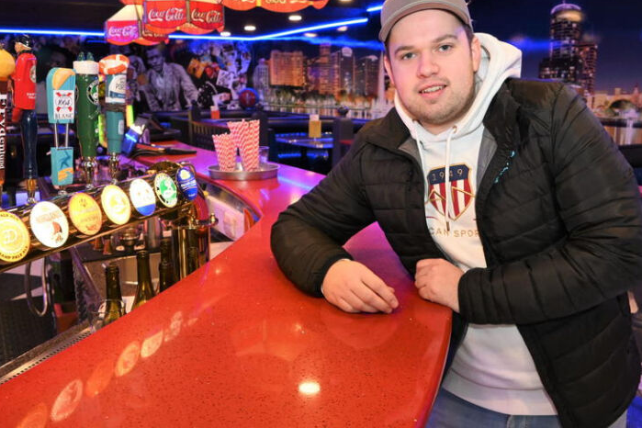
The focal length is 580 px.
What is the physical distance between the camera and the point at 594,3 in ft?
19.0

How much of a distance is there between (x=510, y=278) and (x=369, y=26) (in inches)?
391

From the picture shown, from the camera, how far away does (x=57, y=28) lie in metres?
12.7

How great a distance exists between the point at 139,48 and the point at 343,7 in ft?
20.5

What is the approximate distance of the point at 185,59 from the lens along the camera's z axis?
1464 centimetres

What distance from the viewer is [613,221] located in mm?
1021

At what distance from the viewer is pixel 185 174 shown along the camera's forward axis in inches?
61.2

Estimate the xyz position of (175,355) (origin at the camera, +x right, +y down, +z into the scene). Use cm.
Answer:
(-21, 21, 85)

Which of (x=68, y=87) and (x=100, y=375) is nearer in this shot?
(x=100, y=375)

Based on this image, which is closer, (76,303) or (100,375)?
(100,375)

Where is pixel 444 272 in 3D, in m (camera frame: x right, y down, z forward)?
(0.23, 0.11, 1.08)

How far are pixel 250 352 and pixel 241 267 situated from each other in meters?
0.45

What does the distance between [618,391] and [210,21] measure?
13.7 feet

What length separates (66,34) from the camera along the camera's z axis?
1319cm

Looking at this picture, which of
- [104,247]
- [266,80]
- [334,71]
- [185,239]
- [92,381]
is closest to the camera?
[92,381]

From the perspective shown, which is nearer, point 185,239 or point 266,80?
point 185,239

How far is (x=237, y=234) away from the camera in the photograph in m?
2.53

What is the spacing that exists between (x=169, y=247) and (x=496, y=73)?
910 mm

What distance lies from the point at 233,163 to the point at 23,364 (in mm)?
1739

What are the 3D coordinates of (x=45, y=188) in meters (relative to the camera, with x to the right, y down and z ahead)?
(-1.32, -0.12, 2.77)

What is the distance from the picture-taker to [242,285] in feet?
3.88

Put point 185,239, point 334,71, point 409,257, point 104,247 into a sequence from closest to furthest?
point 409,257 → point 185,239 → point 104,247 → point 334,71

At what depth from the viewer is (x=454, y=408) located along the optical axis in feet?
4.16
